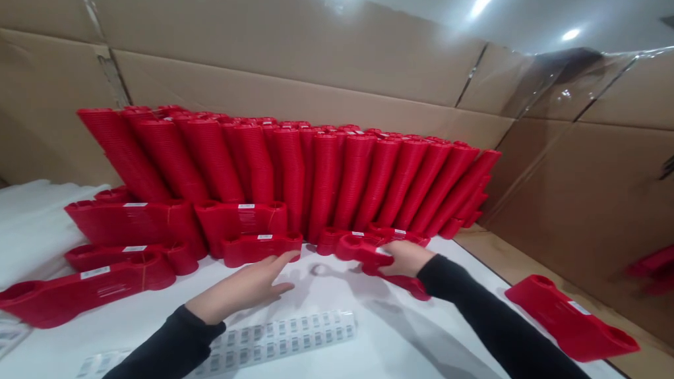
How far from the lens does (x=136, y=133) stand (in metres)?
0.313

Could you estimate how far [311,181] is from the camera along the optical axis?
1.414 ft

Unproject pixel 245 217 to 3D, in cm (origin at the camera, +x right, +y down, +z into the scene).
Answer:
(-17.0, 7.1, 38.9)

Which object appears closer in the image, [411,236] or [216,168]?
[216,168]

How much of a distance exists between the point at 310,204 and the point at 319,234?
0.091m

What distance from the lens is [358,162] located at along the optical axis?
0.414 metres

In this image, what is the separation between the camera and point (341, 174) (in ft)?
1.426

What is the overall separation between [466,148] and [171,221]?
0.603 meters

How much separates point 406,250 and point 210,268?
0.374 metres

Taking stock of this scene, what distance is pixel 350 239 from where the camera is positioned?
1.141 feet

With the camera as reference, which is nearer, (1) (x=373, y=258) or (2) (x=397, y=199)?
(1) (x=373, y=258)

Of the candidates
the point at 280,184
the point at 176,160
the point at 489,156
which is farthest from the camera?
the point at 489,156

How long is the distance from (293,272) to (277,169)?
275mm

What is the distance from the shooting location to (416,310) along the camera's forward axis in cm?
35.5

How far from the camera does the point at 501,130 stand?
619 millimetres

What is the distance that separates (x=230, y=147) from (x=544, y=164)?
73.6cm

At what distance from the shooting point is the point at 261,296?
0.846ft

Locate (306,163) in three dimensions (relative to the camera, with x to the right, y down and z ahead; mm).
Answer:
(-59, -68, 410)

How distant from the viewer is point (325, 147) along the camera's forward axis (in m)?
0.385

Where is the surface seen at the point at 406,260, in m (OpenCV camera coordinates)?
(0.101, 0.137, 0.291)

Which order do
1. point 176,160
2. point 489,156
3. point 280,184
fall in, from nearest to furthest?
point 176,160 < point 280,184 < point 489,156

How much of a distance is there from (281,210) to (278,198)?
0.155 ft

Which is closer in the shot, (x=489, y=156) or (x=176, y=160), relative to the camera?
(x=176, y=160)
